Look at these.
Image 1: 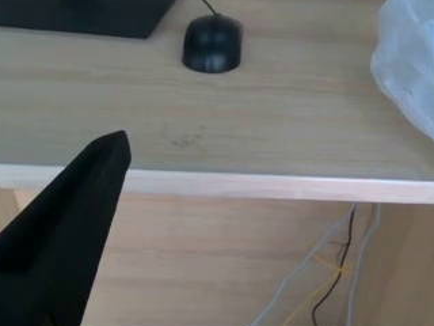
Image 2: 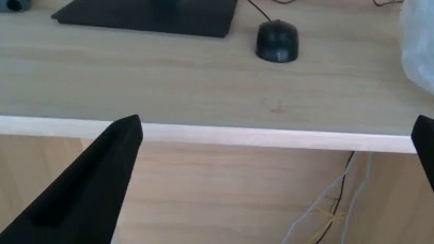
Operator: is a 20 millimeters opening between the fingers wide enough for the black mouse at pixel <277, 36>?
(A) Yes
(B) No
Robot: B
